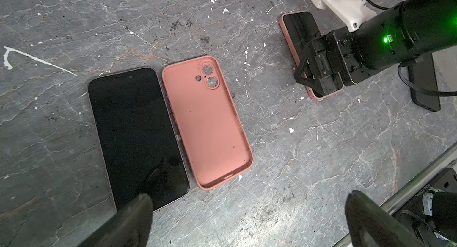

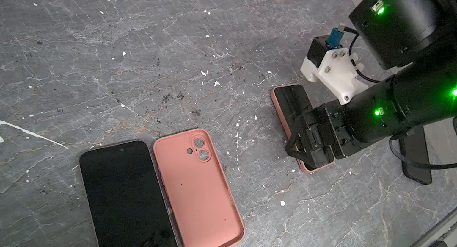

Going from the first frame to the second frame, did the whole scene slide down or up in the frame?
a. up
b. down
b

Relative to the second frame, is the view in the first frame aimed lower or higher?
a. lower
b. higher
a

